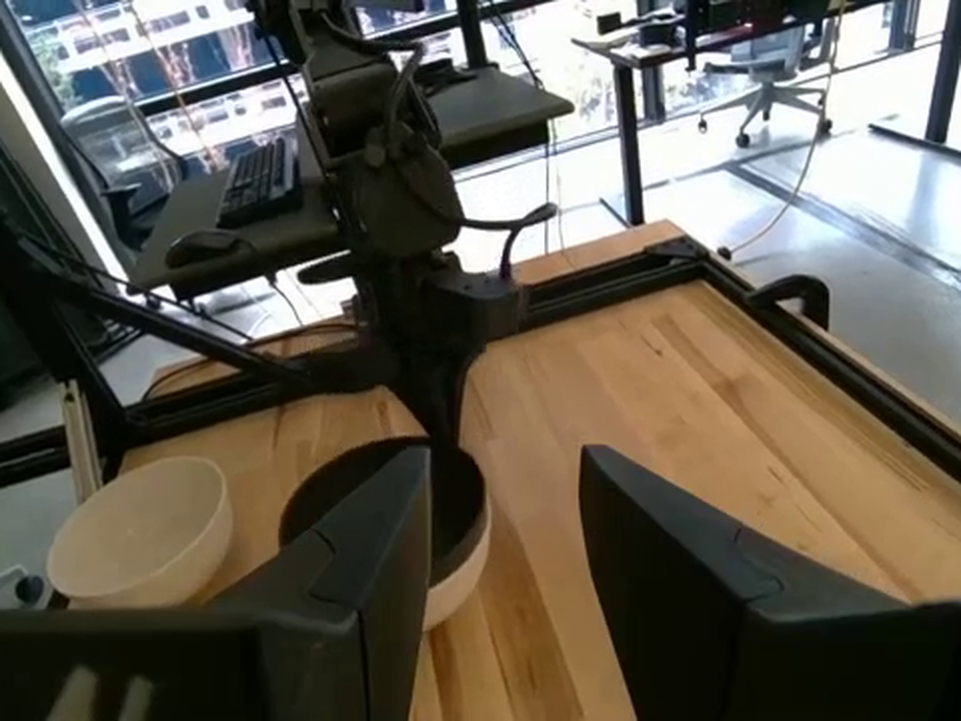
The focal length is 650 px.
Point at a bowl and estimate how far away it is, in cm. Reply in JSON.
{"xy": [143, 539], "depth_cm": 59.2}
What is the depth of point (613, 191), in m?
3.208
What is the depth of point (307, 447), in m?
0.700
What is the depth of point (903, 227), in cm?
243.1
